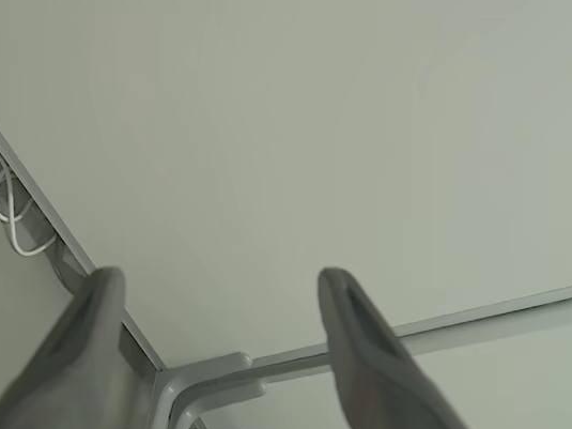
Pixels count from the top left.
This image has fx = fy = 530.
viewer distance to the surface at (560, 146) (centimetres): 72.2
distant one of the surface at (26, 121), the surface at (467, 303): surface at (467, 303)
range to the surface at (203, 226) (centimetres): 79.5
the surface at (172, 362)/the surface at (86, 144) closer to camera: surface at (86, 144)
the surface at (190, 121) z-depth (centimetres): 70.7
